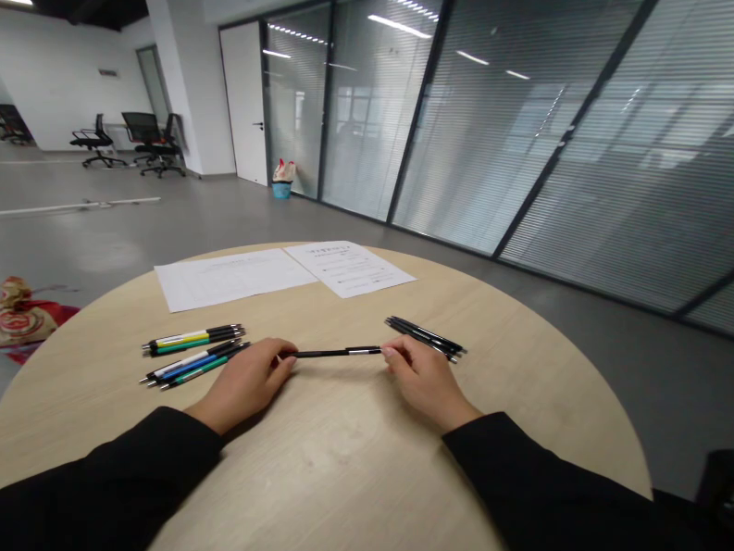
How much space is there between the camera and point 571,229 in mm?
2954

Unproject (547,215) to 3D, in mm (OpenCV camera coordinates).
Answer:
(1615, -727, 2952)

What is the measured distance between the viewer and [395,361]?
0.375 metres

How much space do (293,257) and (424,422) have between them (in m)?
0.528

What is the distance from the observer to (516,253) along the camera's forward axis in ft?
8.992

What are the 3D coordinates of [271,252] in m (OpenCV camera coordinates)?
(-0.252, -0.079, 0.745)

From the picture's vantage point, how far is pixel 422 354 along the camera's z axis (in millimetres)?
362

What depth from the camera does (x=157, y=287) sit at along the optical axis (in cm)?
53.4

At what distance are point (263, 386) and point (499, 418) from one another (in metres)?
0.265

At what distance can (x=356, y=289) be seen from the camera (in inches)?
25.04

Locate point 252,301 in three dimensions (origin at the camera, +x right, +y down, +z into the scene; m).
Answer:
(-0.225, 0.067, 0.547)

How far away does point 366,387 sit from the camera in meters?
0.410

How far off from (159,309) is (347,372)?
1.182 feet

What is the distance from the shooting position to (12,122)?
5.563 m

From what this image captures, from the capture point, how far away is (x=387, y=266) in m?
0.758
